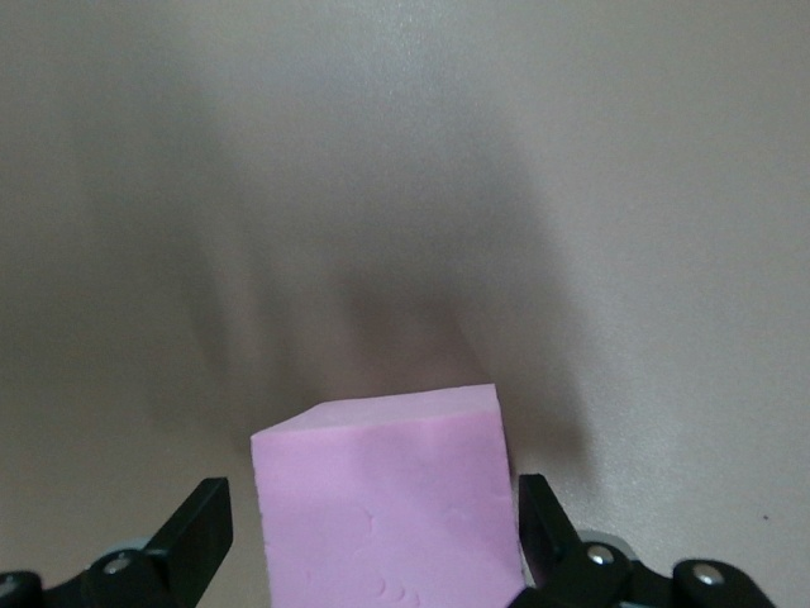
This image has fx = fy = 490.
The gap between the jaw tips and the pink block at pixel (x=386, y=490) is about 6 cm.
